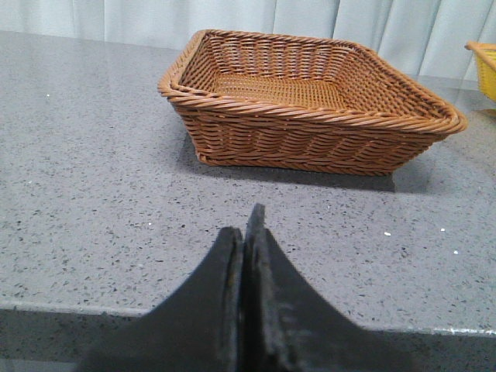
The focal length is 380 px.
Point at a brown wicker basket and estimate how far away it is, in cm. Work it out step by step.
Position in the image: (310, 132)
Opposite edges: (161, 94), (461, 112)
Span in the image = sqrt((461 - 161)^2 + (112 - 94)^2) = 301 px
True span ≈ 23.3 cm
Distance = focal length * true span / span in the image = 380 * 23.3 / 301 = 29.4 cm
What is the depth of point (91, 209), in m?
0.249
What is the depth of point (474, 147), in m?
0.427
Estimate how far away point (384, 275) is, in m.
0.223
